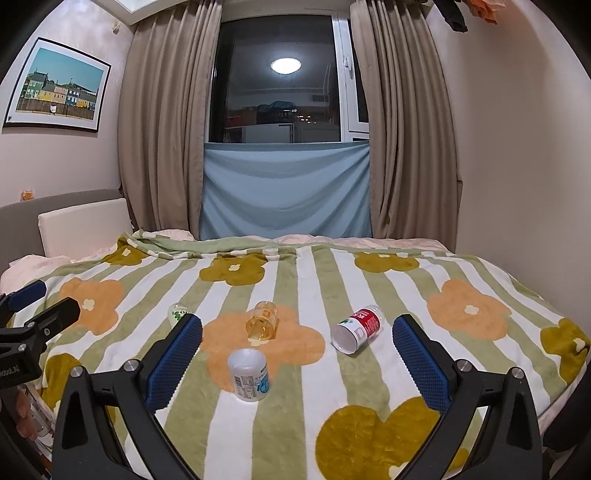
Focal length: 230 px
Between the spot at pixel (123,316) and the spot at pixel (427,100), the lens is nearest to the spot at pixel (123,316).
The picture puts the spot at pixel (307,392) at a depth of 31.2cm.
The spot at pixel (410,133) has a depth from the camera of 106.2cm.
The spot at pixel (326,291) is at a depth of 64.1cm.
The spot at pixel (307,392) and the spot at pixel (410,133) sit about 134.3cm from each other.
The distance from the camera to the spot at pixel (452,207) is 114.2cm.
The distance from the camera to the spot at pixel (399,193) is 119.0cm.
